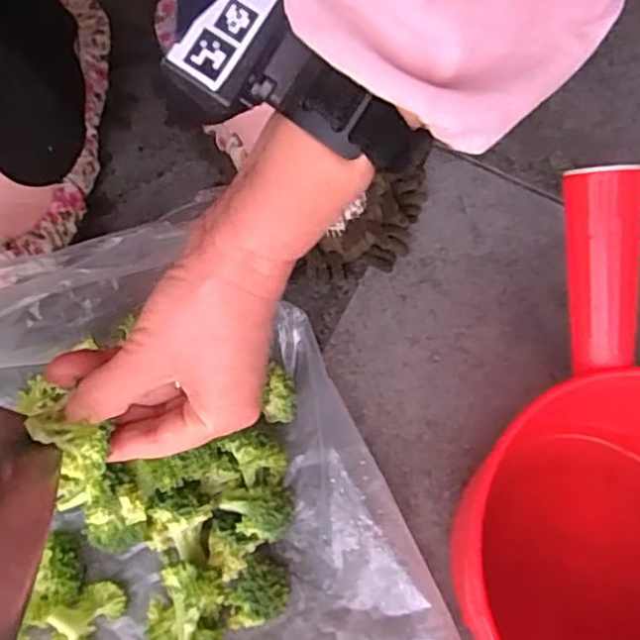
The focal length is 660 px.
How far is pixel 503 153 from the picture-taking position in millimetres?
487

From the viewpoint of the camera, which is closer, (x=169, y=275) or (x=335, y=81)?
(x=335, y=81)

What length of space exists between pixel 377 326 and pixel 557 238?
14.6 cm

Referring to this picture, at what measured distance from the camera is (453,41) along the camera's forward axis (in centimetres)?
22.5

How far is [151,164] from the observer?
0.471 metres

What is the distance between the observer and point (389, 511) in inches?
14.94

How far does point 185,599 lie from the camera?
0.338m

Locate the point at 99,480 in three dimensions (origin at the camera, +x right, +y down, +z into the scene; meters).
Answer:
(-0.117, 0.085, 0.350)

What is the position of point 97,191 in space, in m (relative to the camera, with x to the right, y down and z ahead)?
(-0.153, -0.088, 0.456)

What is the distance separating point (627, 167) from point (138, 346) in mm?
246

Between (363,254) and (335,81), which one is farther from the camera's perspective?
(363,254)

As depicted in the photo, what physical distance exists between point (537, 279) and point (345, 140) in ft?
0.832

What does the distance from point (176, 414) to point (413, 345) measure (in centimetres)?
18.3

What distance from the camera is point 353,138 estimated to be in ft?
0.806

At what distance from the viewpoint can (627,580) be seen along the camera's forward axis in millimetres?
389

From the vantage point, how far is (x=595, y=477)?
0.409m

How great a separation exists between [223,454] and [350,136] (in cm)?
20.9

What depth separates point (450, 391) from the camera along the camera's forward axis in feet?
1.391

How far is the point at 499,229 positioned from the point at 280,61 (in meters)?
0.254

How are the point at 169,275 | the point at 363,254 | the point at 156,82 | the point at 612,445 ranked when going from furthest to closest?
the point at 156,82 > the point at 363,254 > the point at 612,445 > the point at 169,275

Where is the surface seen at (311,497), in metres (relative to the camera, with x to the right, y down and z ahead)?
(-0.005, 0.106, 0.394)

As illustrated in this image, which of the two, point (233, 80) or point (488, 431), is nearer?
point (233, 80)

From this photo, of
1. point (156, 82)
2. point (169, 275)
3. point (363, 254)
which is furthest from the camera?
point (156, 82)
